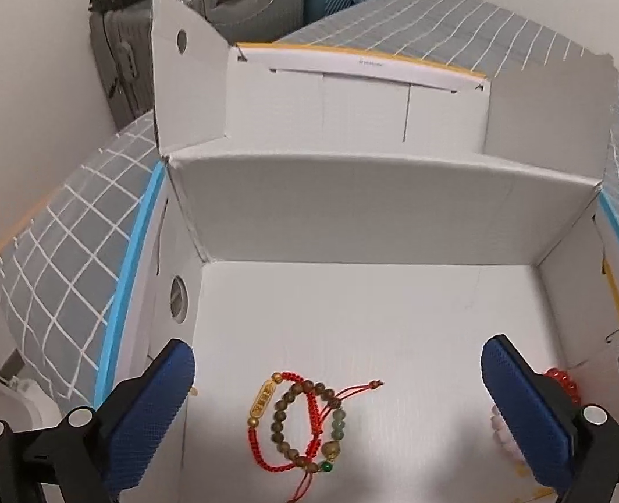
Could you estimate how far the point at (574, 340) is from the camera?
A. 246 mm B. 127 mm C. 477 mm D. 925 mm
A

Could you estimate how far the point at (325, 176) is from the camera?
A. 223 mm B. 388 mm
A

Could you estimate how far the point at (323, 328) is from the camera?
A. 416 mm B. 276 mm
B

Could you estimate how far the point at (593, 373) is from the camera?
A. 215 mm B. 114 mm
A

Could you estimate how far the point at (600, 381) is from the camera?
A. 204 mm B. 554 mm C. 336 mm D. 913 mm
A

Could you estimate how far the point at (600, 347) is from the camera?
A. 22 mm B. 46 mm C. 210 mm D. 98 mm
C

